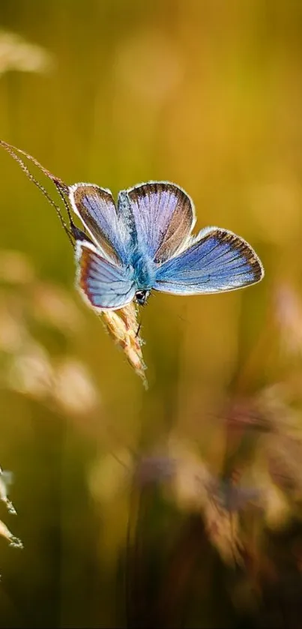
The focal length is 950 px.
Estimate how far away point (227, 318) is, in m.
0.134
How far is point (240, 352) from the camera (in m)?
0.135
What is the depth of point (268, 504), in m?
0.139
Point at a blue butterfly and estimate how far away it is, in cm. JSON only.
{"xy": [152, 247], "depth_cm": 12.5}
